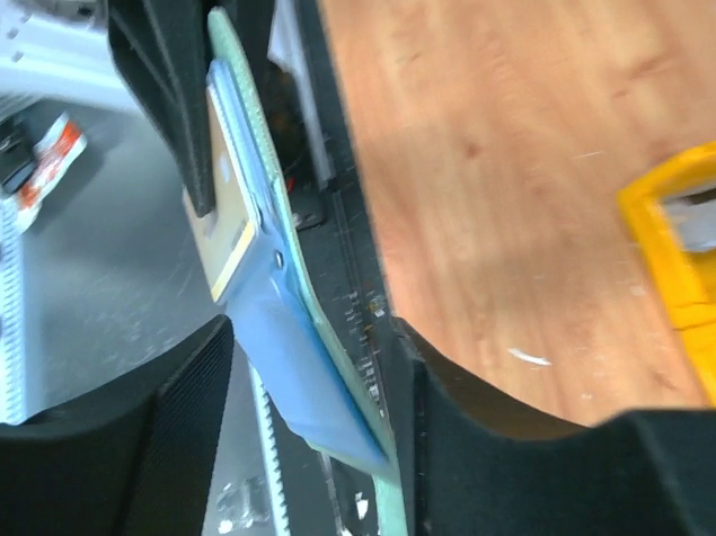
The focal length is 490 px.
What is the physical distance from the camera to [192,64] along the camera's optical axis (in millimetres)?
151

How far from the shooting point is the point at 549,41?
49.6cm

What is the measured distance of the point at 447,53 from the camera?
525 mm

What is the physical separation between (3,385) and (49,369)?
0.262 feet

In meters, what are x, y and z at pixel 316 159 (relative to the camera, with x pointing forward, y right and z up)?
(0.549, -0.048, 0.124)

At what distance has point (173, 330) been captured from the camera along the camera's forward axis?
0.552m

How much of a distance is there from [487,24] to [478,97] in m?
0.086

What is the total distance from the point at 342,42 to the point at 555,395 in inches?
17.52

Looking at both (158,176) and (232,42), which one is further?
(158,176)

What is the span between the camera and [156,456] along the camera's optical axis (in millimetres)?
80

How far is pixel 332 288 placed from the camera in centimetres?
51.0

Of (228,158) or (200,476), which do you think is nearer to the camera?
(200,476)

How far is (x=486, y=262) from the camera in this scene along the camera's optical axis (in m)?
0.469

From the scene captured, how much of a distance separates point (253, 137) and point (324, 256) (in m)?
0.375

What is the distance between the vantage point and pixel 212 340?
0.118 meters

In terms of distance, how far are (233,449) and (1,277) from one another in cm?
44.3

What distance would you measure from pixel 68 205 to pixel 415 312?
0.502 m

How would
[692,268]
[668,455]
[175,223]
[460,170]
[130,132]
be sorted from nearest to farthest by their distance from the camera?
[668,455], [692,268], [460,170], [175,223], [130,132]

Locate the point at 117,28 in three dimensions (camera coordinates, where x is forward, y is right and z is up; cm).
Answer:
(17.7, -9.1, 9.1)

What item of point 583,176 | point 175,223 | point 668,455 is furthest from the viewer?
point 175,223

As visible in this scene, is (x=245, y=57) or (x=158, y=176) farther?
(x=158, y=176)

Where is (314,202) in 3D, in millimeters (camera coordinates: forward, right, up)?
(532, -49, 73)

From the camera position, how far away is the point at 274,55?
0.599 metres
